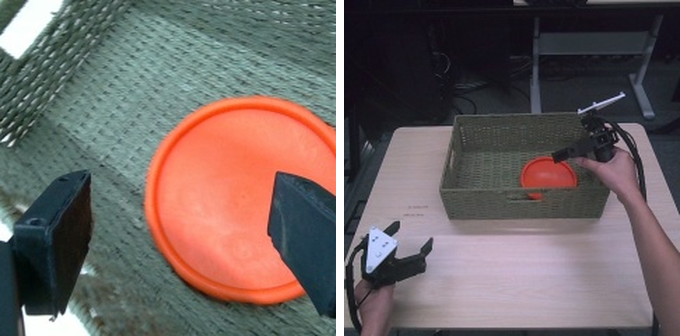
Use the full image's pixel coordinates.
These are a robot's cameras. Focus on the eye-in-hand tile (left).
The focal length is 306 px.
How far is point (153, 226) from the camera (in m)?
0.237
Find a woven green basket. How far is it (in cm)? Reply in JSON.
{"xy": [191, 63], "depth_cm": 30.5}
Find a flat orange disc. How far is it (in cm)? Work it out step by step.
Pixel: (252, 196)
Endpoints: (186, 282), (309, 112)
Size in the image = sqrt((309 - 186)^2 + (282 - 112)^2) = 210 px
True size ≈ 15.1 cm
Distance = focal length * true size / size in the image = 306 * 15.1 / 210 = 22.0 cm
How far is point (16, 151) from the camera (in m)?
0.359
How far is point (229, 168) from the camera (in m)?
0.237
